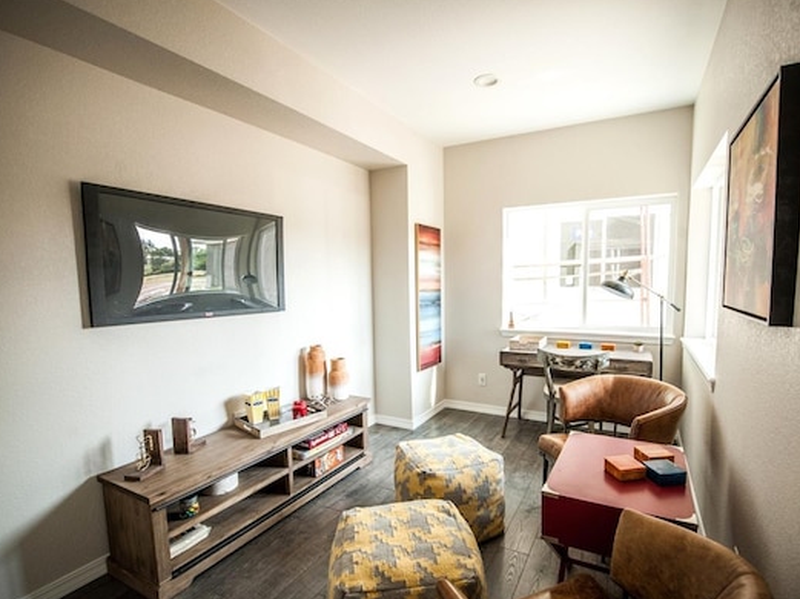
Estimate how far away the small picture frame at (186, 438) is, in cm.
213.3
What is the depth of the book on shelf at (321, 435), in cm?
272.9
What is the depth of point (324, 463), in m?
2.740
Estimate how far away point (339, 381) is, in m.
3.158
